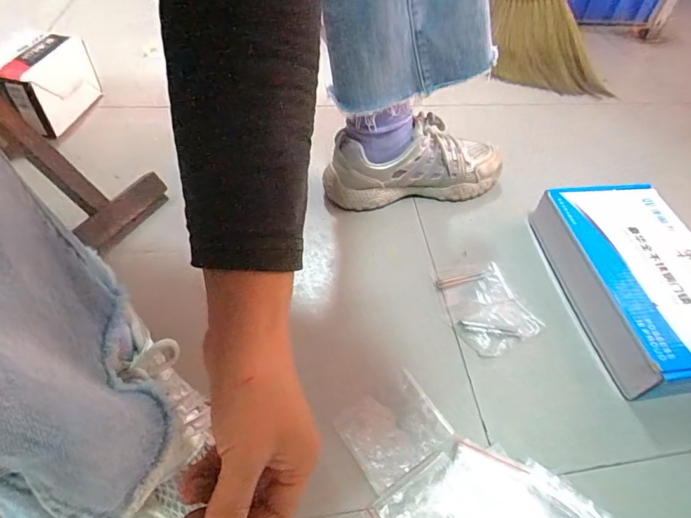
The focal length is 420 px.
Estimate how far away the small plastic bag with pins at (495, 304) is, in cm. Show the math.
Opposite edges: (446, 269), (510, 348)
Real size ≈ 11.2 cm
Size in pixels = √((510 − 446)² + (348 − 269)²) = 102 px
Distance = focal length × real size / size in pixels = 420 × 11.2 / 102 = 46.1 cm
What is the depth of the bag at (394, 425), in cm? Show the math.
Opposite edges: (353, 457), (432, 401)
Real size ≈ 8.3 cm
Size in pixels = √((432 − 353)² + (457 − 401)²) = 97 px
Distance = focal length × real size / size in pixels = 420 × 8.3 / 97 = 35.9 cm
